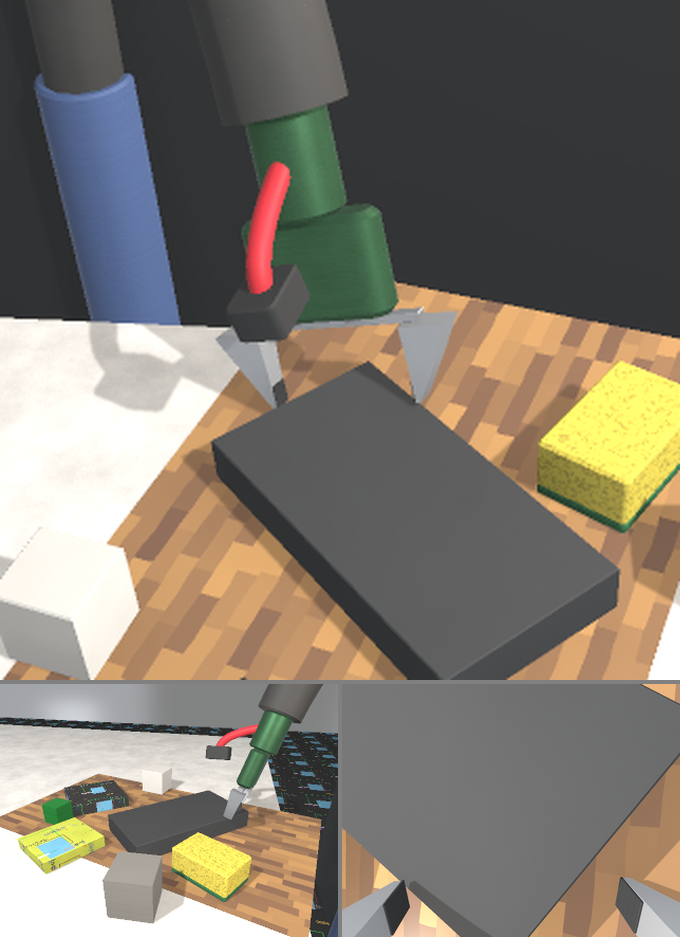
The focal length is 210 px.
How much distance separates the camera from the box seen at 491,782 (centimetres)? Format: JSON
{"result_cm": 7.9}
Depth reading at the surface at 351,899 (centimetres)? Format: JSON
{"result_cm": 13.9}
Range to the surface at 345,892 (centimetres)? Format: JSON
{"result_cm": 14.0}
